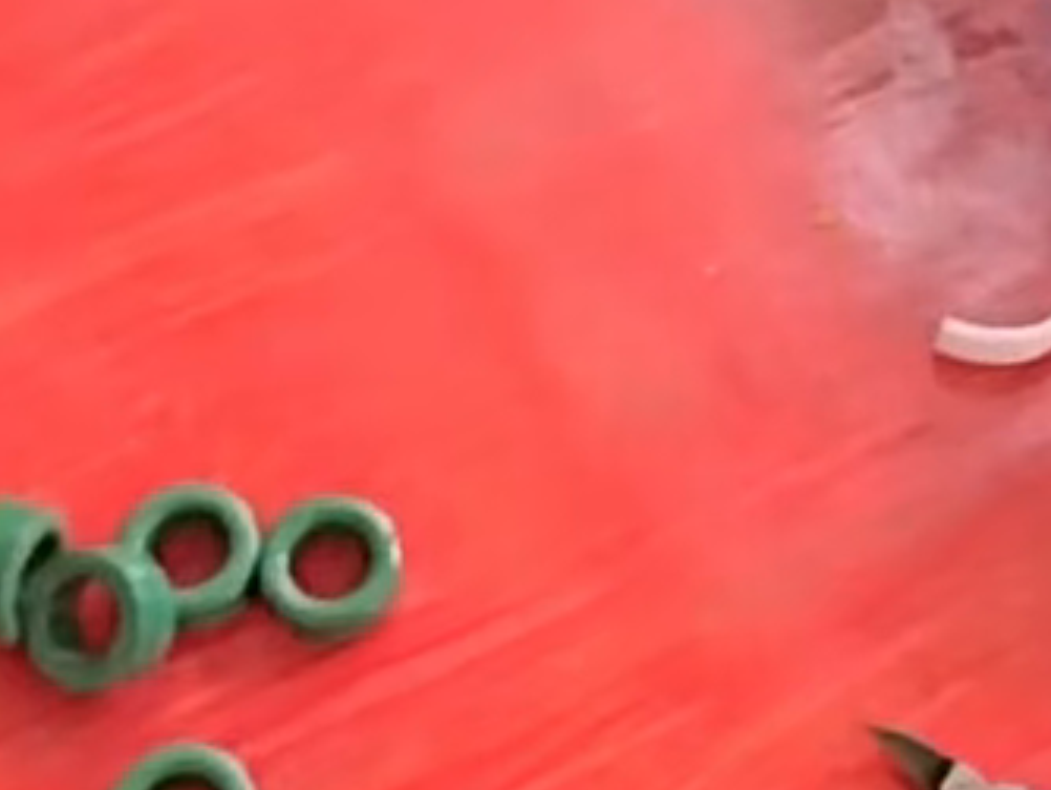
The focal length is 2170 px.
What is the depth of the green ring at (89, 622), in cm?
46.6
